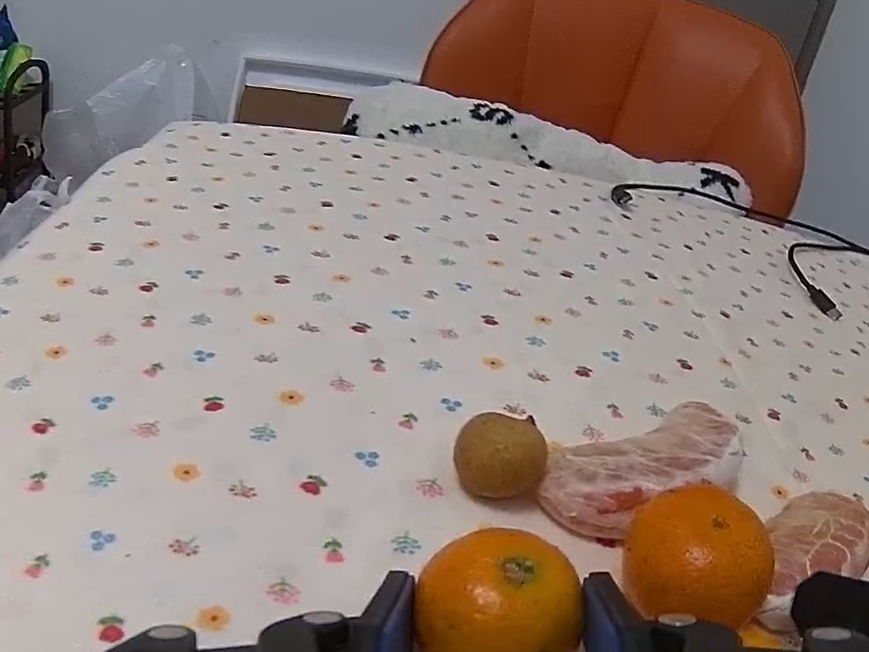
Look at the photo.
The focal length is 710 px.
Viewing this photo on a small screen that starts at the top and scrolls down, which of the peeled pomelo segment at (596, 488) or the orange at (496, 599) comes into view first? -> The peeled pomelo segment.
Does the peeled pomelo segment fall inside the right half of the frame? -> Yes.
